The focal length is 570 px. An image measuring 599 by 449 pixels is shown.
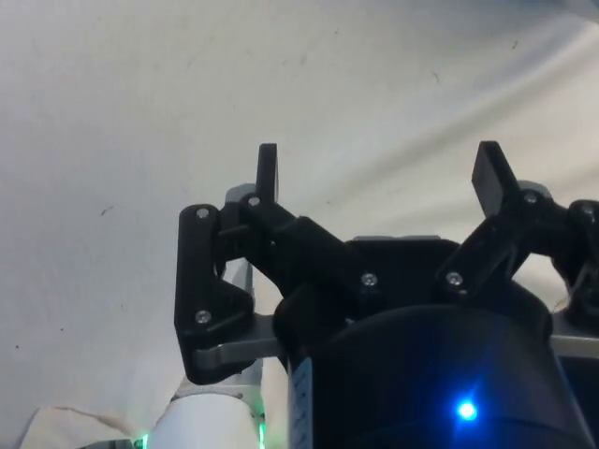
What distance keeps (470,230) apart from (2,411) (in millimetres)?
605

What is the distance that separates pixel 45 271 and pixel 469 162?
45.8 centimetres

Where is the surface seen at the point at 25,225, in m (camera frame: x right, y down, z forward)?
(-0.272, -0.009, 0.568)

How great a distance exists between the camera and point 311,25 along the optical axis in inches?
19.60

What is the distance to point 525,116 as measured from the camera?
1.892 ft

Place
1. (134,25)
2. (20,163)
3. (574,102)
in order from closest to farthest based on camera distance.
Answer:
(134,25), (20,163), (574,102)

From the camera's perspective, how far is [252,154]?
55.8cm

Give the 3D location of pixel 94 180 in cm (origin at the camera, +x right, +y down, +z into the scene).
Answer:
(-19.9, -5.2, 55.1)

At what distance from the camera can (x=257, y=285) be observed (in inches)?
25.43

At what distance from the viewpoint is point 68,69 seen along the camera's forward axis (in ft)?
1.608

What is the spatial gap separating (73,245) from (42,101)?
154 millimetres

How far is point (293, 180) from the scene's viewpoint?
580mm

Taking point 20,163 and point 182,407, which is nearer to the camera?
point 20,163

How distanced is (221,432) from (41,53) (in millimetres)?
453

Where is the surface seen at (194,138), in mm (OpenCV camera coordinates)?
(-102, -91, 541)

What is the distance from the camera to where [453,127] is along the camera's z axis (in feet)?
1.877

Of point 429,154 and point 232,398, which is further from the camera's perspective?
point 232,398

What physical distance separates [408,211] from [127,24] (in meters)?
0.335

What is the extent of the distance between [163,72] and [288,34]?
0.377 ft

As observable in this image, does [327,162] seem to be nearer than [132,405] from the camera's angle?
Yes

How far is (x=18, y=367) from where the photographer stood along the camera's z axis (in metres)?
0.670

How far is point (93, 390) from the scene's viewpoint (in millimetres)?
707

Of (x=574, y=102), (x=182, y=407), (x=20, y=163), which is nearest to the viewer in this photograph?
(x=20, y=163)
